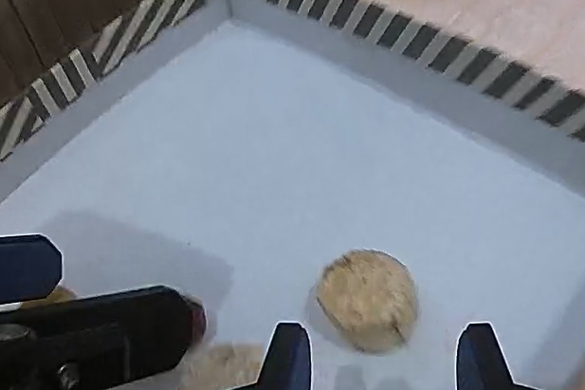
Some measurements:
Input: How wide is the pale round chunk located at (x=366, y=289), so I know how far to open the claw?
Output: Approximately 2.6 cm
